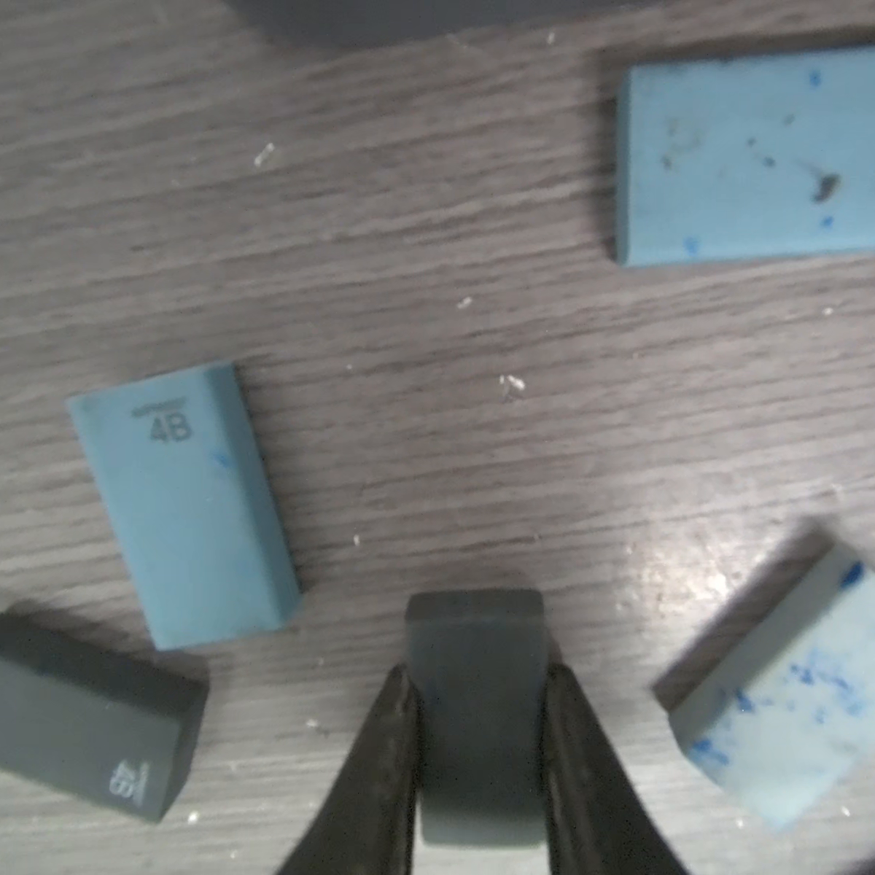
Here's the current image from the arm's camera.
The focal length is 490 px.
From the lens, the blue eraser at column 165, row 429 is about 7.7 cm away.
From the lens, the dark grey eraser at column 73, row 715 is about 8.8 cm away.
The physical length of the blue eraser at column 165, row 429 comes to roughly 4.2 cm.
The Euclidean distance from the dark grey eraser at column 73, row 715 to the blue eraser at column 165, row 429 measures 5.5 cm.
